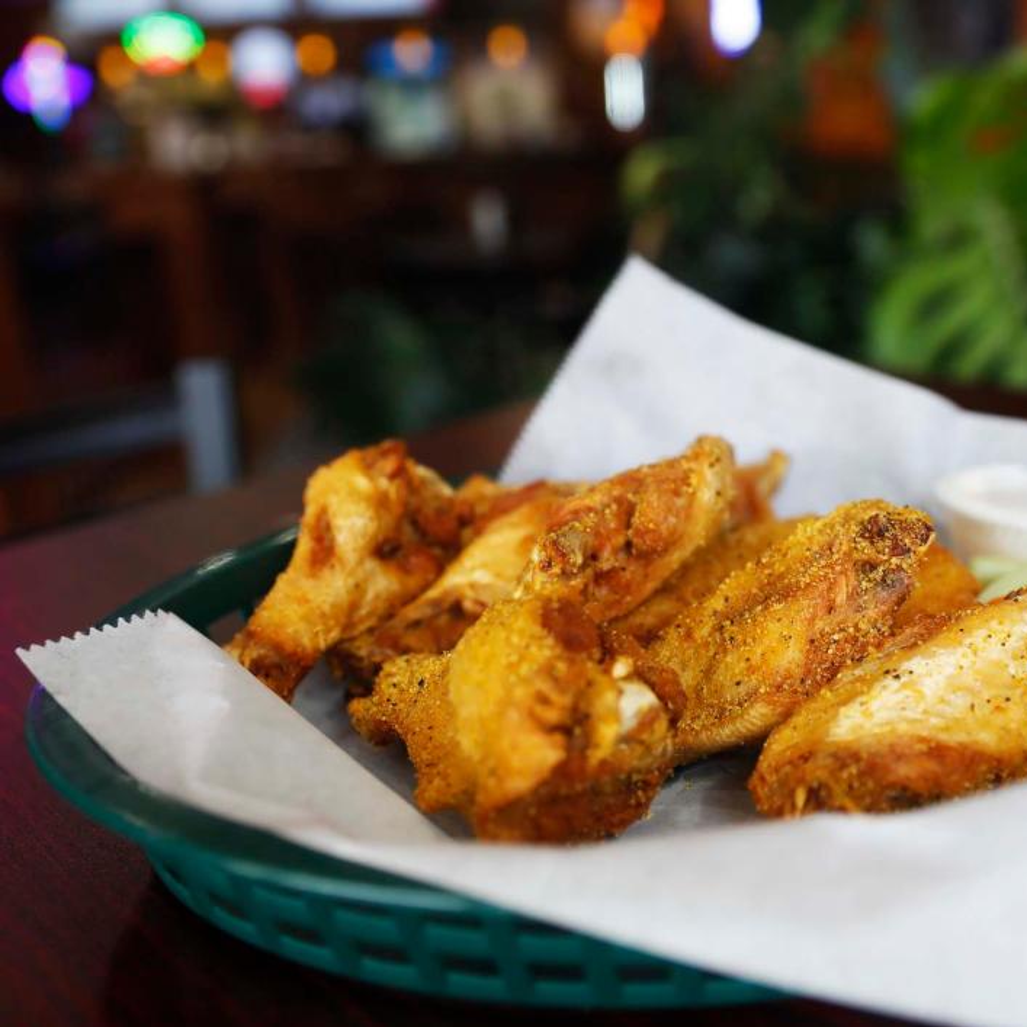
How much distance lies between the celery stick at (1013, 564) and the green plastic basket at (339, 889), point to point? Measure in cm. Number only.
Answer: 27.0
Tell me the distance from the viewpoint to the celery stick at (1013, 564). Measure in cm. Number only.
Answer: 59.6
